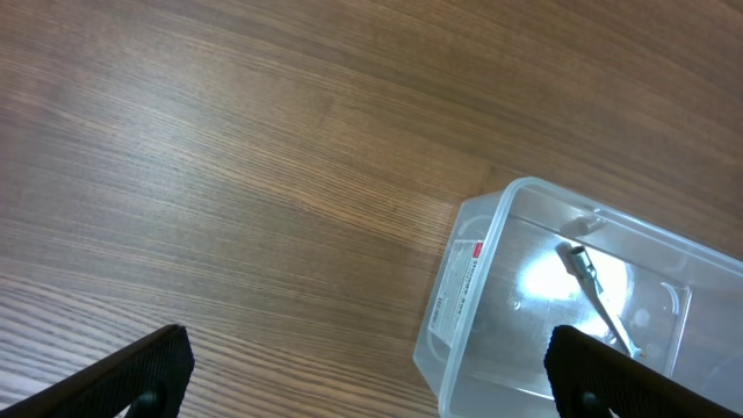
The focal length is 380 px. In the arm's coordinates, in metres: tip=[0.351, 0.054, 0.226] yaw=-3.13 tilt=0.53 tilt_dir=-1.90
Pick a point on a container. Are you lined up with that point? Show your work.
Container: pixel (506, 294)
Where the gripper would land: (318, 259)
Error right in the image ≈ 0.183 m
Error up in the image ≈ -0.035 m
Image right, in the arm's axes = (cos(yaw), sin(yaw)) = (cos(-3.13), sin(-3.13)) = (-1.000, -0.012)
Image up, in the arm's axes = (-sin(yaw), cos(yaw)) = (0.012, -1.000)
Move = error right × image right + error up × image up = 0.183 × (-1.000, -0.012) + (-0.035) × (0.012, -1.000) = (-0.183, 0.033) m
New position = tip + move = (0.351, 0.054) + (-0.183, 0.033) = (0.168, 0.087) m
Length of the move = √((-0.183)² + 0.033²) = 0.186 m
Lined up (within 0.02 m)? 0.186 ≥ 0.02, so no
